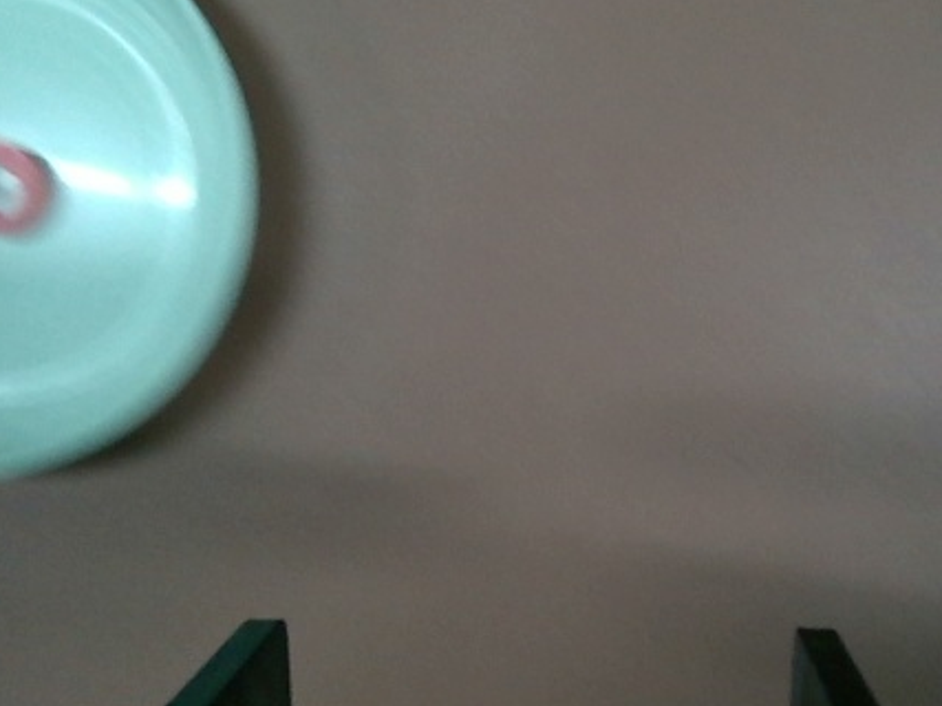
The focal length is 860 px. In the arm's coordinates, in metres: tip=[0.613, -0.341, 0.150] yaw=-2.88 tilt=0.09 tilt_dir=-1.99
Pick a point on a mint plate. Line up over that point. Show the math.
Mint plate: at (106, 294)
Going straight down, the gripper lands at: (545, 506)
Error right in the image ≈ -0.151 m
Error up in the image ≈ 0.082 m
Image right, in the arm's axes = (cos(yaw), sin(yaw)) = (cos(-2.88), sin(-2.88)) = (-0.966, -0.259)
Image up, in the arm's axes = (-sin(yaw), cos(yaw)) = (0.259, -0.966)
Move = error right × image right + error up × image up = -0.151 × (-0.966, -0.259) + 0.082 × (0.259, -0.966) = (0.167, -0.040) m
Goal = tip + move = (0.613, -0.341) + (0.167, -0.040) = (0.780, -0.381) m
Length of the move = √(0.167² + (-0.040)²) = 0.172 m
Lined up before moving (within 0.02 m)? 0.172 ≥ 0.02, so no
